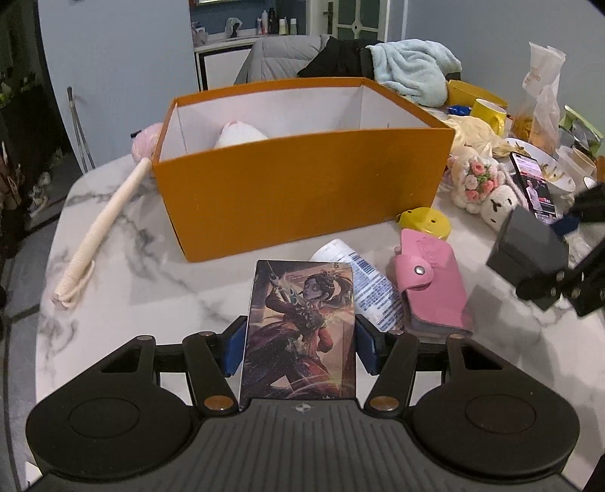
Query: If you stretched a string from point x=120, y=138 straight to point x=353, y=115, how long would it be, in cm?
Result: 166.3
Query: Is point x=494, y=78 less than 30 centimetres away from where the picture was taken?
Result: no
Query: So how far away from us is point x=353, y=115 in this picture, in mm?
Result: 422
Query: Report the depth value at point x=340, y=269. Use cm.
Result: 15.1
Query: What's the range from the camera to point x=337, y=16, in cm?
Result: 134.1
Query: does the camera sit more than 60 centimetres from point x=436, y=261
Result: no
